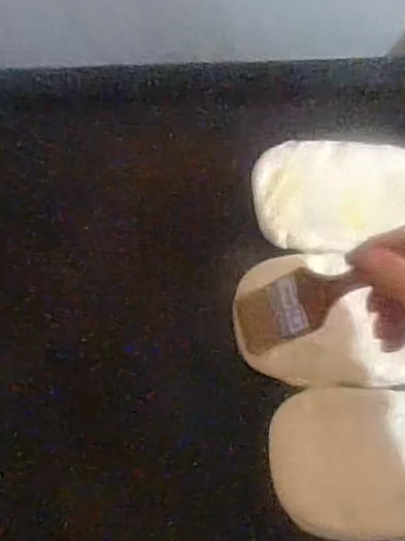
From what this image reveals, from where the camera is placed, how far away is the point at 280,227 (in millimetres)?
572

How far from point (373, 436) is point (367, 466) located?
0.024 m

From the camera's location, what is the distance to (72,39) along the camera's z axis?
79.6 centimetres

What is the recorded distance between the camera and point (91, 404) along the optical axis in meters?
0.695

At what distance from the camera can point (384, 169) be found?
0.602 metres

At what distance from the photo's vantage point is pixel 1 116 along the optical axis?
0.622 m

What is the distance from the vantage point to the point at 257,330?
506mm

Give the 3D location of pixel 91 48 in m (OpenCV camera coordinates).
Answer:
(-0.129, -0.258, 0.800)

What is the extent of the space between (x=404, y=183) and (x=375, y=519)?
0.982ft

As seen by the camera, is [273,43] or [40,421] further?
[273,43]

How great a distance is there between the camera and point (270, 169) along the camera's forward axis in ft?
1.976

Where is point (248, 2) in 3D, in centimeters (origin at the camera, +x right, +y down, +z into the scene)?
(5.5, -30.9, 78.2)

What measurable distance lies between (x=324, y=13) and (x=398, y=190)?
0.294 metres

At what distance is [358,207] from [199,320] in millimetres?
226

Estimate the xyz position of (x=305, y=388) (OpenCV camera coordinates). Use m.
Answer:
(0.079, 0.091, 0.495)

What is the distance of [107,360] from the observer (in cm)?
69.7

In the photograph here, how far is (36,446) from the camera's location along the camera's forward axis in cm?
66.5

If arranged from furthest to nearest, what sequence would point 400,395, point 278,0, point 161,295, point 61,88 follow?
point 278,0
point 161,295
point 61,88
point 400,395

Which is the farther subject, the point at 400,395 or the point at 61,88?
the point at 61,88

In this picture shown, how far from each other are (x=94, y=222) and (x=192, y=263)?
0.112 meters

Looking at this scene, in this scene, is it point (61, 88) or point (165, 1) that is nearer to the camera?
point (61, 88)

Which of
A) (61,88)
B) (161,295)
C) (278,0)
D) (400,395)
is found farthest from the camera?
(278,0)

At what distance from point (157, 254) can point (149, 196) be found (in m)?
0.060
